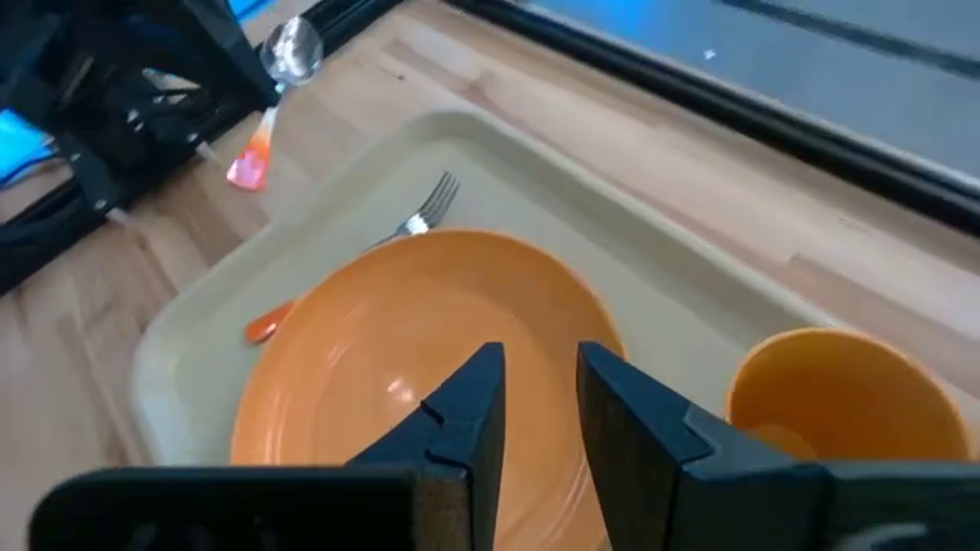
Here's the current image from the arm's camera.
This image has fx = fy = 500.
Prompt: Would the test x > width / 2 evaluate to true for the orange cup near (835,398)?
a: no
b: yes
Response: b

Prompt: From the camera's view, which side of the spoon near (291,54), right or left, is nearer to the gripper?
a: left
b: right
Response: b

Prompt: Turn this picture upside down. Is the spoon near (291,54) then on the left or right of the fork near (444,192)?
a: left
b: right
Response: b

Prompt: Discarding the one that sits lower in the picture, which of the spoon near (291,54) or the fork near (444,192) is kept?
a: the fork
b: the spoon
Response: b

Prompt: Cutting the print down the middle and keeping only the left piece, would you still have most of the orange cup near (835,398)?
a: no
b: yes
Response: a

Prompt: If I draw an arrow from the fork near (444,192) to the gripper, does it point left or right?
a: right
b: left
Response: a

